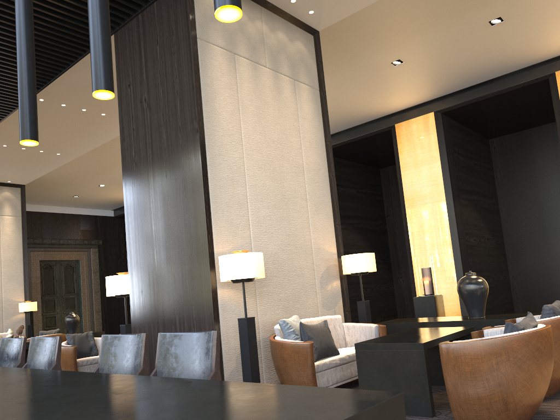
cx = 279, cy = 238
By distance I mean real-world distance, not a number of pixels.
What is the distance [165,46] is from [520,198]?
9.25 m

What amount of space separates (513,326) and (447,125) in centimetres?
735

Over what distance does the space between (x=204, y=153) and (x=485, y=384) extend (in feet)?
9.48

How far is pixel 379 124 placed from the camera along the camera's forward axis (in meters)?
10.2

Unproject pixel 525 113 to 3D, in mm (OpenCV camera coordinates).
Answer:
(4999, -2552, 9867)

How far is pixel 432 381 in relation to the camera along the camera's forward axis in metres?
4.42

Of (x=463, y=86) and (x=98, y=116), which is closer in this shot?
(x=98, y=116)

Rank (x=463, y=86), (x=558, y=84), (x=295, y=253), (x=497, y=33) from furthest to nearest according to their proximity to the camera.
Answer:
(x=463, y=86) > (x=558, y=84) > (x=497, y=33) > (x=295, y=253)

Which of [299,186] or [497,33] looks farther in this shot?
[497,33]

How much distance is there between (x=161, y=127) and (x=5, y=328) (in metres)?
8.76

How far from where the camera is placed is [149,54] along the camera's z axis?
482 cm

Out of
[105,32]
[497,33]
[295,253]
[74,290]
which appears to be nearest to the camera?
[105,32]

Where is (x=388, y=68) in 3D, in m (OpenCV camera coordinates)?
(1.75, -2.75, 7.79)

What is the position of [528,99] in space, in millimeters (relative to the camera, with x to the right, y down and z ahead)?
(4668, -2608, 9091)

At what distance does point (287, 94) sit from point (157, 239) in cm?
220

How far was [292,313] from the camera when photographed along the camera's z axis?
4939 mm

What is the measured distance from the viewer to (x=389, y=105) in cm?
946

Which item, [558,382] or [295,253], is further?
[295,253]

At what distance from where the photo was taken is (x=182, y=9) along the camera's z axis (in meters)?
4.48

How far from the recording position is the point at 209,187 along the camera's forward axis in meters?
4.33

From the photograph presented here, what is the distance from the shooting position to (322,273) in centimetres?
543

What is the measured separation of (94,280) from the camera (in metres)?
16.0

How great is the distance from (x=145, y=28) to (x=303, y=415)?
4786 mm
